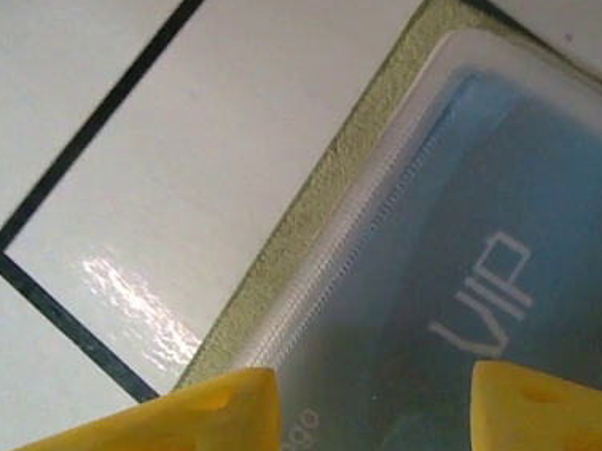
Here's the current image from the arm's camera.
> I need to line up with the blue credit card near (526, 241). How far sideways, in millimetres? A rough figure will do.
right 26
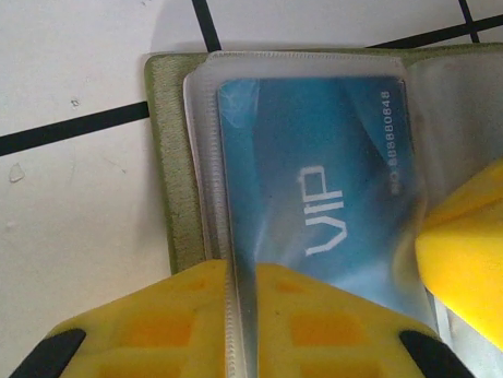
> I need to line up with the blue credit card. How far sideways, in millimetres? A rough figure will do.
right 20
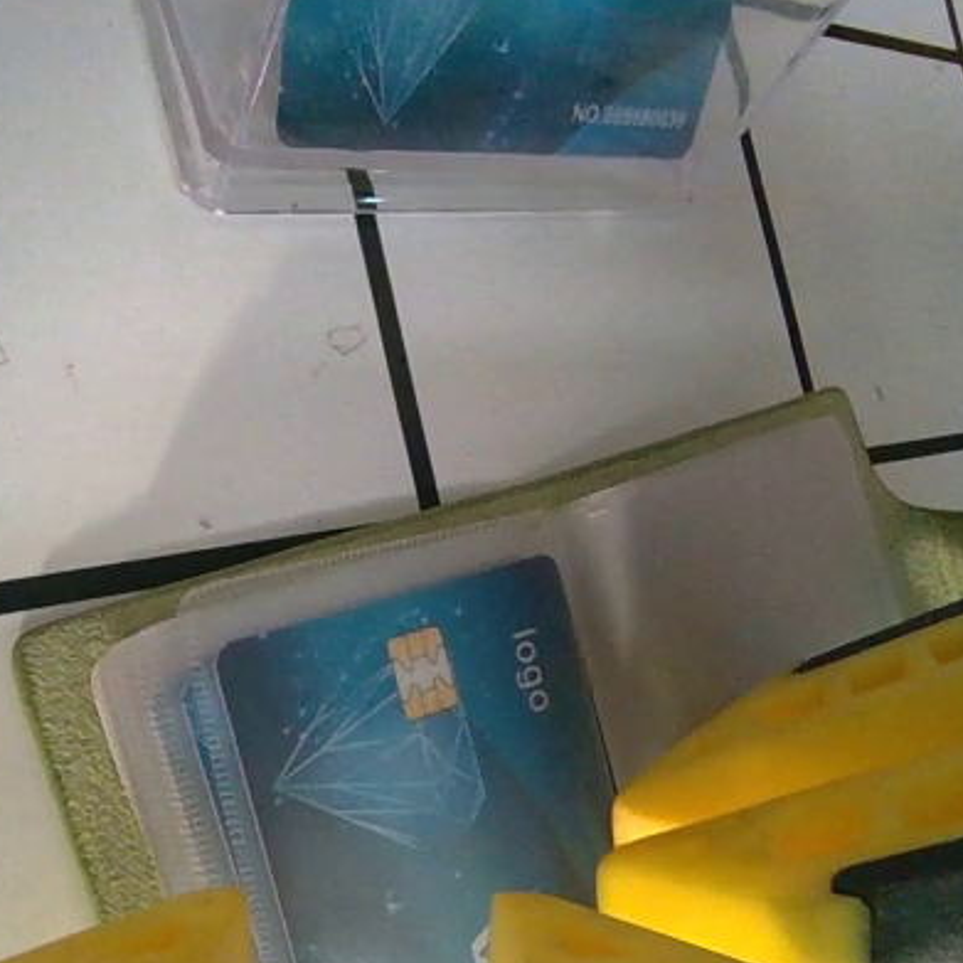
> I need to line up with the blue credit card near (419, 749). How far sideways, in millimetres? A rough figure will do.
right 7
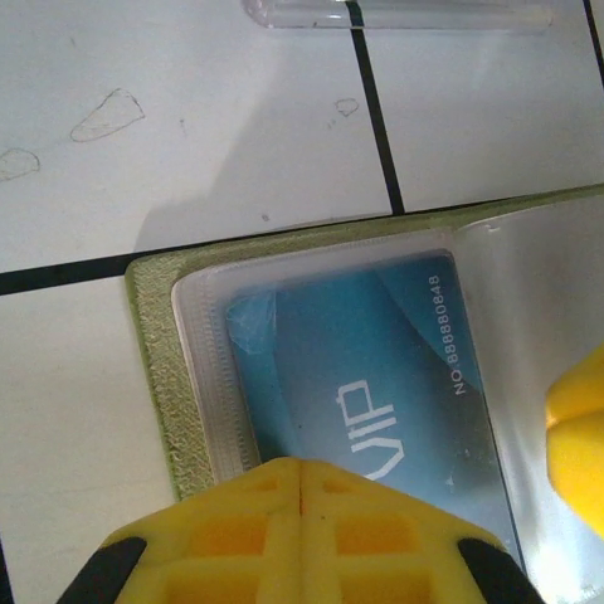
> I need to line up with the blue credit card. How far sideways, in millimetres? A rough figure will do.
right 13
